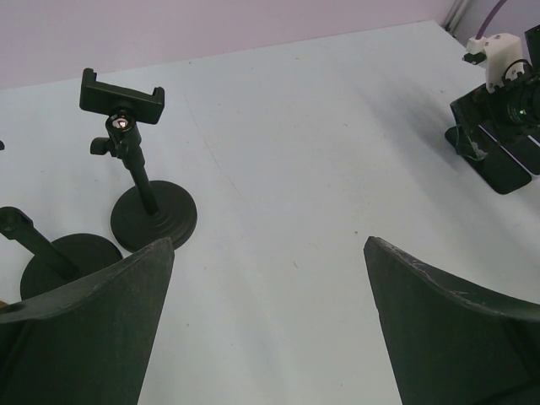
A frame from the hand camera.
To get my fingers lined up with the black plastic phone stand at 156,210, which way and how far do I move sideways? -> left by 5.9 inches
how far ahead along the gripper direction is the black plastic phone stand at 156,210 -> 7.4 inches
